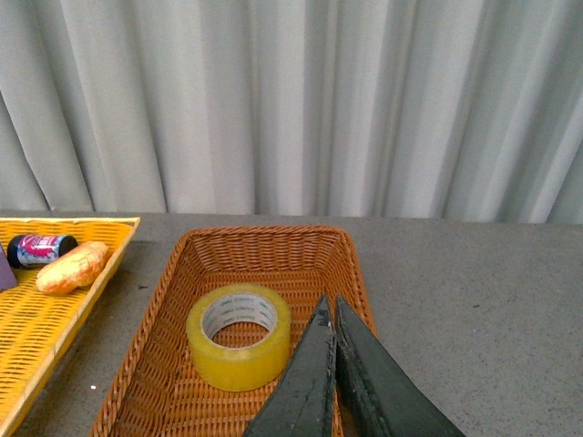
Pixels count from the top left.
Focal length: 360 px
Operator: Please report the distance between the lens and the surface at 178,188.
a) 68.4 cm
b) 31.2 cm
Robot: a
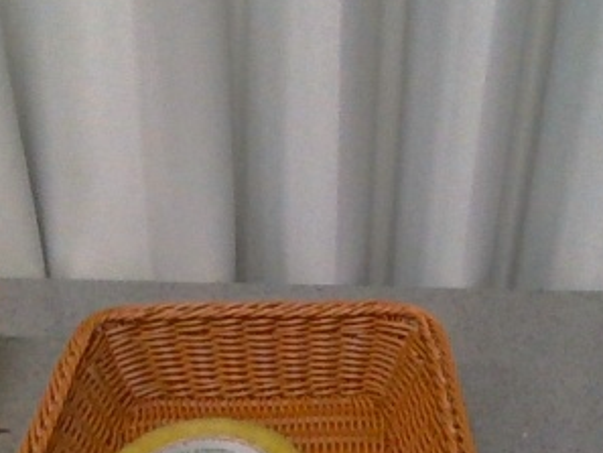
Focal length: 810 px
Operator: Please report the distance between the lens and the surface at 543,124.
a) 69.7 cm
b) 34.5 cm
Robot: a
